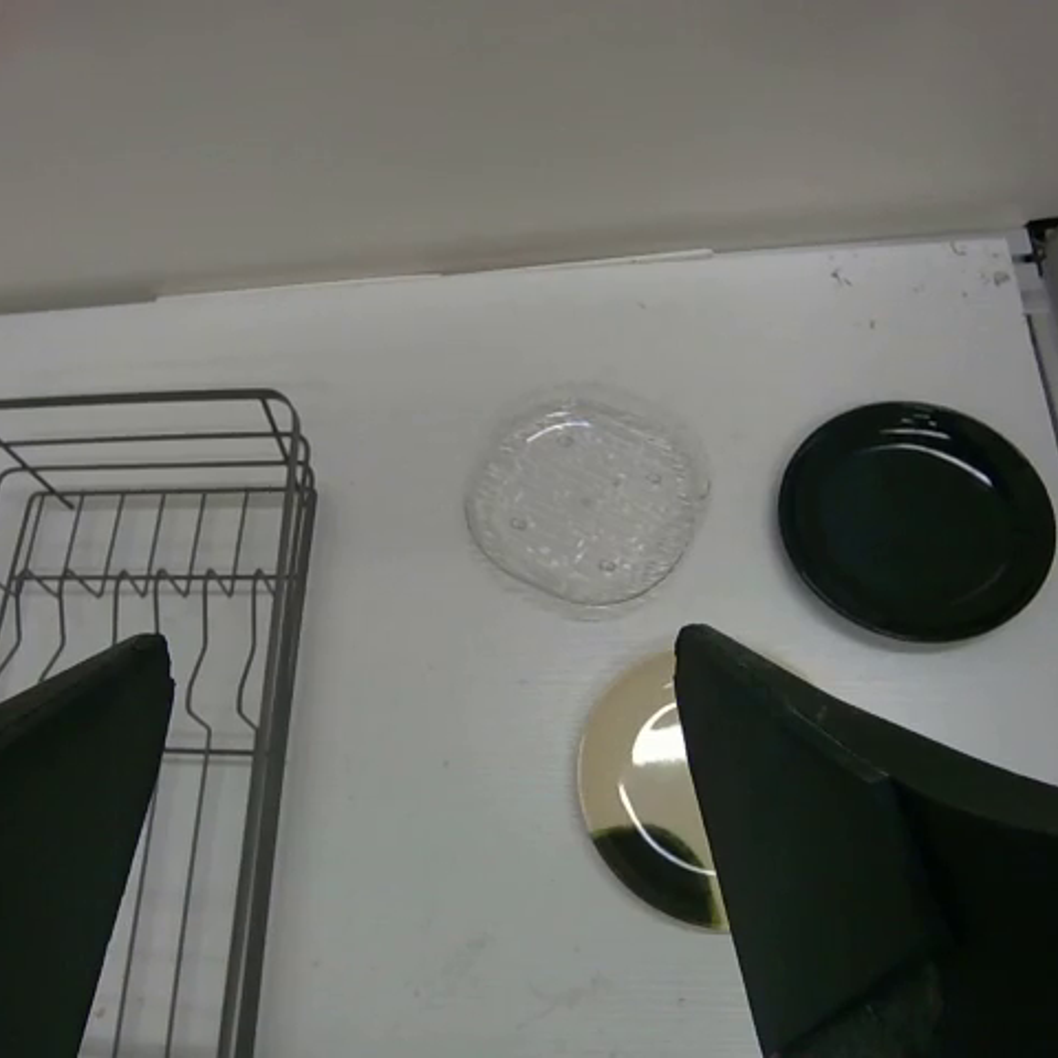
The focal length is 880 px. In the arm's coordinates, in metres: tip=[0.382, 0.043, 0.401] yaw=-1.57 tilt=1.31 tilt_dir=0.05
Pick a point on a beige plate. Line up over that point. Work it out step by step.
Beige plate: pixel (640, 810)
Where the gripper would land: (555, 848)
Gap right in the picture ≈ 0.048 m
Gap up in the picture ≈ 0.018 m
Picture right, in the arm's axes = (cos(yaw), sin(yaw)) = (cos(-1.57), sin(-1.57)) = (0.001, -1.000)
Picture up, in the arm's axes = (-sin(yaw), cos(yaw)) = (1.000, 0.001)
Move = gap right · picture right + gap up · picture up = 0.048 · (0.001, -1.000) + 0.018 · (1.000, 0.001) = (0.018, -0.048) m
New position = tip + move = (0.382, 0.043) + (0.018, -0.048) = (0.400, -0.005) m
Distance to move = √(0.018² + (-0.048)²) = 0.051 m
Lined up before the move (within 0.02 m)? 0.051 ≥ 0.02, so no
